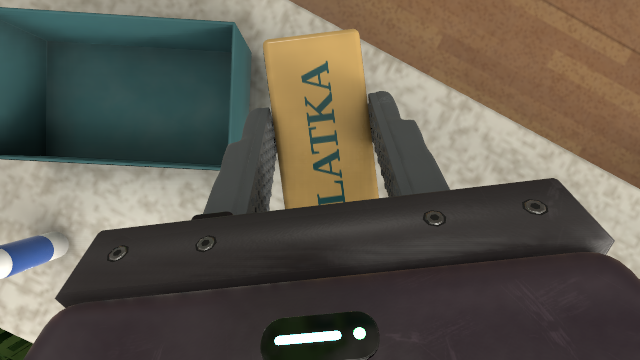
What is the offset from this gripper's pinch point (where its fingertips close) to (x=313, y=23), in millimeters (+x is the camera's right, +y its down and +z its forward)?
(-8, -156, 235)

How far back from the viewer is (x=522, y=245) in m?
0.063

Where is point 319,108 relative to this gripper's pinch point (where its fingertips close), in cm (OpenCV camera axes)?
(-0.1, -0.3, -0.9)

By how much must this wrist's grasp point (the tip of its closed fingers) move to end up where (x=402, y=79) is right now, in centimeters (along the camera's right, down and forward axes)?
(9.9, -9.2, 24.1)

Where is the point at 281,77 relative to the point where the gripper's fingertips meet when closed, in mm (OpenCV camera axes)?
(-18, -17, -10)

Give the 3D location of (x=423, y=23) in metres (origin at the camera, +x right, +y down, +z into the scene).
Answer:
(0.360, -0.545, 1.162)

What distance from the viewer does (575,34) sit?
1.176 metres

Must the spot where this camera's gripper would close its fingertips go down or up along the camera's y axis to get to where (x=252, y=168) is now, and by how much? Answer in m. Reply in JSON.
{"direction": "down", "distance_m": 0.026}

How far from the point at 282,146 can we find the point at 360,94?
4.3 centimetres

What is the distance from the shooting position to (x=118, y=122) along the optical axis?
1.297 ft

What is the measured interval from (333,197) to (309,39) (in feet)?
0.238

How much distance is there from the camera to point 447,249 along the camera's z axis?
0.212ft

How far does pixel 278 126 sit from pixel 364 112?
40 millimetres

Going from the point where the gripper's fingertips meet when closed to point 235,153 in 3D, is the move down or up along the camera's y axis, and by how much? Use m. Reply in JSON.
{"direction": "down", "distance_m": 0.020}

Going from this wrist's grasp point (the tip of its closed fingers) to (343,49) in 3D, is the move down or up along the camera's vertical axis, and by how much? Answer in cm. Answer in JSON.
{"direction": "up", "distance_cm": 2.9}

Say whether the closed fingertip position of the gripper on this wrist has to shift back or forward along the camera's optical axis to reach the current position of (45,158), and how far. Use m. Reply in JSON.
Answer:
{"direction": "forward", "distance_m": 0.155}

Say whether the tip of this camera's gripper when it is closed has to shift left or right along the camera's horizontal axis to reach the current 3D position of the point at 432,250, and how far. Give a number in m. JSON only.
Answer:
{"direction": "right", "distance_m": 0.021}

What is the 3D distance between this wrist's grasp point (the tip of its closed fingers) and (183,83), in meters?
0.296

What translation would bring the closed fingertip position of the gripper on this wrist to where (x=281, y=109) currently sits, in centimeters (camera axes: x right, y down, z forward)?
(-1.8, -0.2, -0.9)

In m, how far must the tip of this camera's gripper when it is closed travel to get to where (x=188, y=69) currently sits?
0.298
